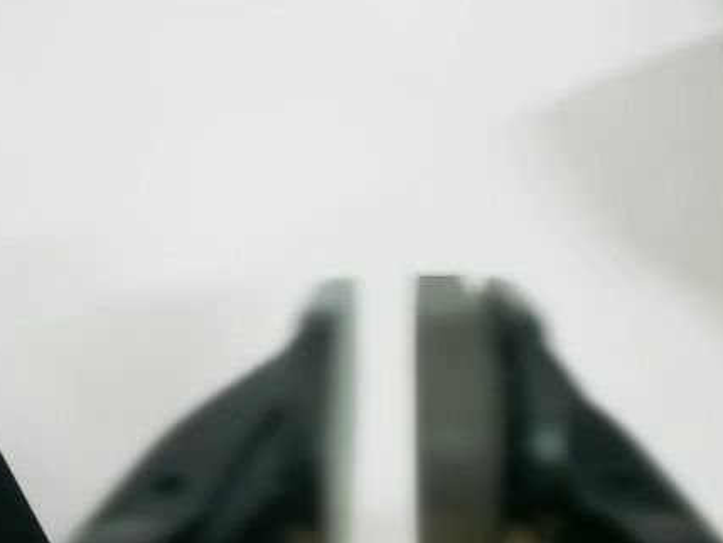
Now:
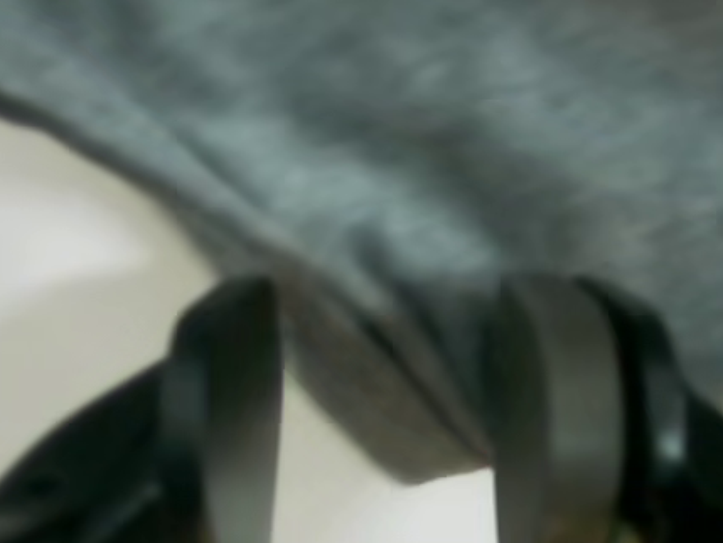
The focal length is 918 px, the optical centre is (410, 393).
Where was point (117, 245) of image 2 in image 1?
out of view
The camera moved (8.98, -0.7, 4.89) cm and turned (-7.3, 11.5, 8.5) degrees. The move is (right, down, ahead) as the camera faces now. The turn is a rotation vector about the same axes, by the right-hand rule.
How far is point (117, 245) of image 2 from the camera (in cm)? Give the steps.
In image 1: out of view, so can't triangulate
Estimated depth ≈ 15.6 cm
